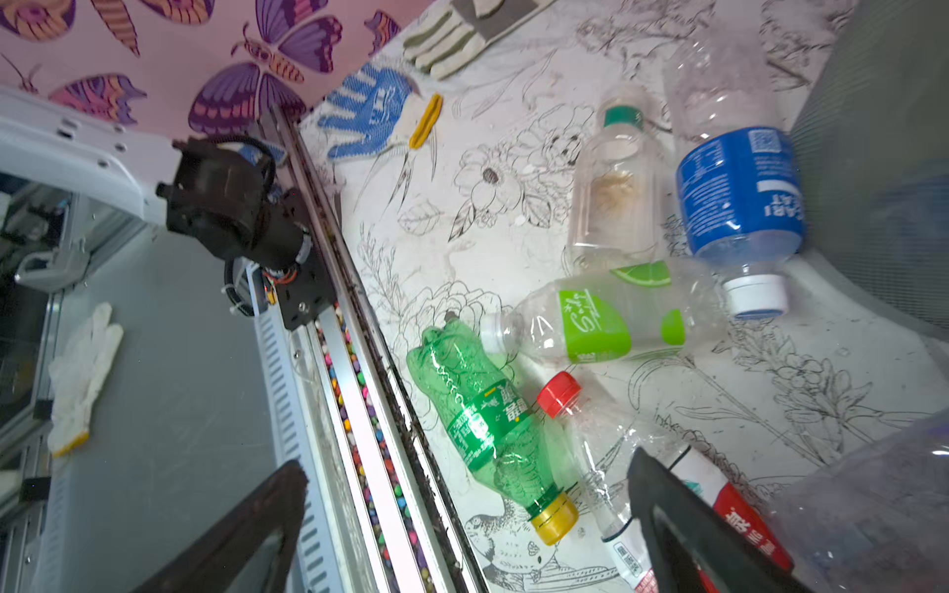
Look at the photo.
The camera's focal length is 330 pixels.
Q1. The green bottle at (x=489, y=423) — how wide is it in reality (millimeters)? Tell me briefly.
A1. The green bottle at (x=489, y=423) is roughly 56mm across.

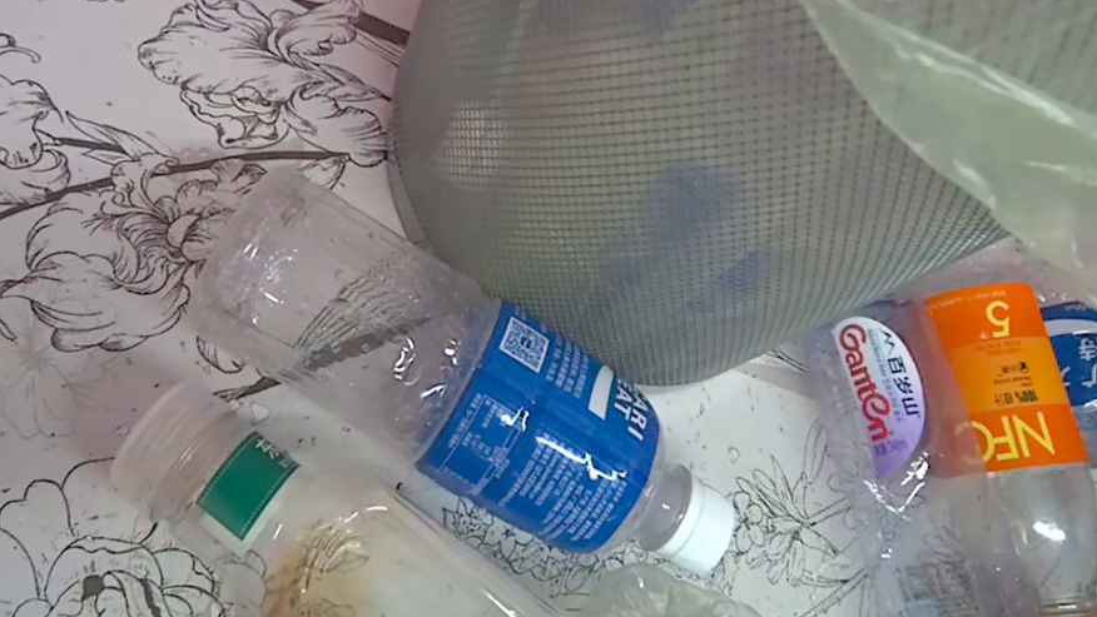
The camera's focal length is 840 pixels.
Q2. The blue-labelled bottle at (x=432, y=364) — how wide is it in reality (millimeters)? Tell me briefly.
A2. The blue-labelled bottle at (x=432, y=364) is roughly 64mm across.

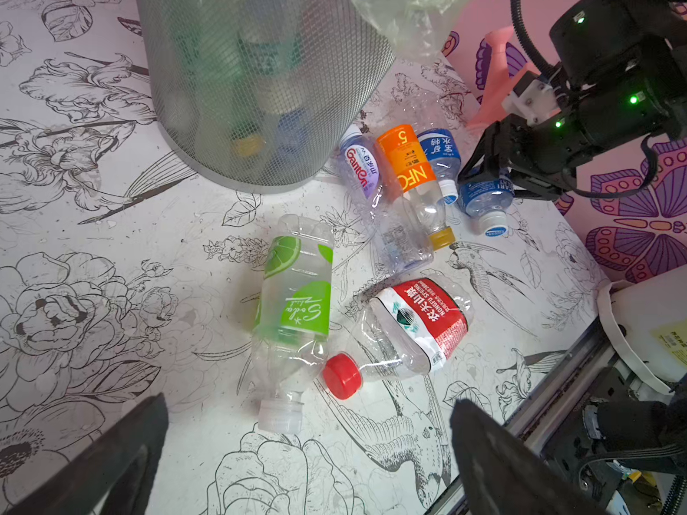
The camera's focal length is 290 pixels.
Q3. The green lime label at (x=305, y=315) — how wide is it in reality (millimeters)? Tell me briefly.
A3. The green lime label at (x=305, y=315) is roughly 36mm across.

